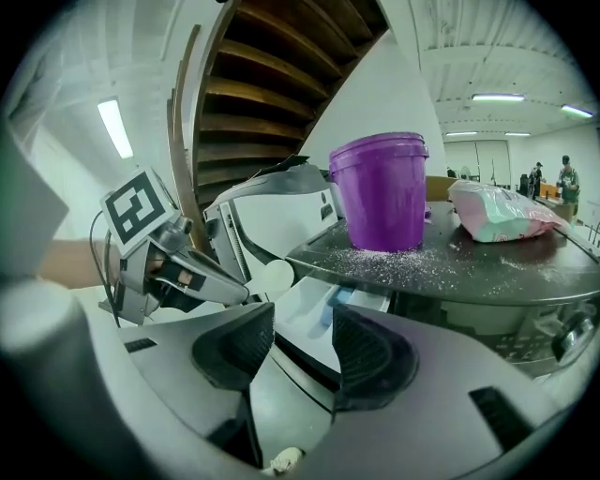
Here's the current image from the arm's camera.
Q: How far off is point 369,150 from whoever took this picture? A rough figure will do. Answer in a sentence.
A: That's 6 inches.
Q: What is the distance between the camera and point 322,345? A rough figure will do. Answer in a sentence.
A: That's 6 inches.
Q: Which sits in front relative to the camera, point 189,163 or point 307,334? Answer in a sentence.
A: That's point 307,334.
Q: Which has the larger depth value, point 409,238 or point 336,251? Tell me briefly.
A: Probably point 336,251.
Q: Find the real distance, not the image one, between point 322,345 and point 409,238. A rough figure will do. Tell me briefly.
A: About 8 inches apart.
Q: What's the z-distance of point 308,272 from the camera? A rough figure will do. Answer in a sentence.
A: That's 10 inches.
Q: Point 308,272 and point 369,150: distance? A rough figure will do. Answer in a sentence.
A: It comes to 8 inches.
